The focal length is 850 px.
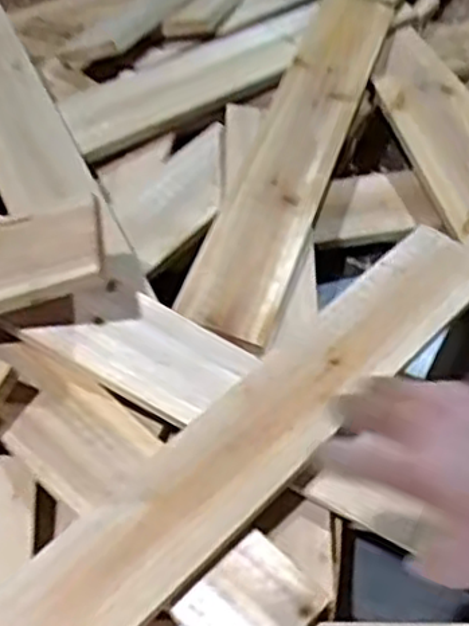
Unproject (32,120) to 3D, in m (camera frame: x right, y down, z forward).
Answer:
(-0.178, -0.170, 0.793)

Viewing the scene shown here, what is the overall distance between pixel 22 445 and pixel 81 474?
4.9 centimetres

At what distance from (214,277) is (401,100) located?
0.304 m

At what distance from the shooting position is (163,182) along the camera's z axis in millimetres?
824

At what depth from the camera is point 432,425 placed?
1.582ft

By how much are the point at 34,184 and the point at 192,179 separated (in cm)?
14.9

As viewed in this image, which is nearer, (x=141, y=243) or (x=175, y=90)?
(x=141, y=243)

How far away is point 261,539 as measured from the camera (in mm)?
551

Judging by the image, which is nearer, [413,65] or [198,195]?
[198,195]

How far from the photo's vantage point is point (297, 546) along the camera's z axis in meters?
0.579

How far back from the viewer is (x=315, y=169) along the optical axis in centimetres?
78.9

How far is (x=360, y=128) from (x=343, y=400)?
47.1cm

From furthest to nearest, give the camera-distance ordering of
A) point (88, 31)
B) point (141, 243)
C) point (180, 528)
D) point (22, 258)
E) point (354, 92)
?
point (88, 31) → point (354, 92) → point (141, 243) → point (22, 258) → point (180, 528)

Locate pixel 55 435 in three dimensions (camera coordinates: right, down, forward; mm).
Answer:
(-123, 85, 592)

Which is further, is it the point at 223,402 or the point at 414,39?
the point at 414,39

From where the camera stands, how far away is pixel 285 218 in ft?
2.447

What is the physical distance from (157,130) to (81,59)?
12.1 centimetres

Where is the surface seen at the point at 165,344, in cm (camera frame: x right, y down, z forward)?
(-5.1, 2.4, 64.0)

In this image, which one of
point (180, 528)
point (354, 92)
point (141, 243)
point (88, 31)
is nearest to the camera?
point (180, 528)

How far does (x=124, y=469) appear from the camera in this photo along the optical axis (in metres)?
0.577

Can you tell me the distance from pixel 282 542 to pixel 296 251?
26.1cm

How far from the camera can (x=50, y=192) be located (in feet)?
2.428

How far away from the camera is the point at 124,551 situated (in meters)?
0.531
